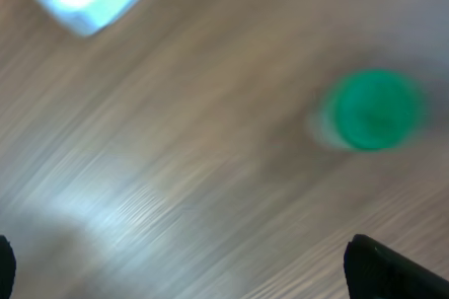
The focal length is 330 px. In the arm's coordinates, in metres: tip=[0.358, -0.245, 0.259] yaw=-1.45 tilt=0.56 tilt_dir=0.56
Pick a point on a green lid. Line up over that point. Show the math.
Green lid: pixel (375, 109)
Going straight down, the gripper lands at: (245, 179)
Error right in the picture: about 0.100 m
Error up in the picture: about 0.061 m
Picture right, in the arm's axes = (cos(yaw), sin(yaw)) = (cos(-1.45), sin(-1.45)) = (0.121, -0.993)
Picture up, in the arm's axes = (-sin(yaw), cos(yaw)) = (0.993, 0.121)
Move = error right * picture right + error up * picture up = 0.100 * (0.121, -0.993) + 0.061 * (0.993, 0.121) = (0.073, -0.092) m
Target = tip + move = (0.358, -0.245) + (0.073, -0.092) = (0.431, -0.337) m
Distance to move = sqrt(0.073^2 + (-0.092)^2) = 0.117 m
Lined up before the move (within 0.02 m)? 0.117 >= 0.02, so no
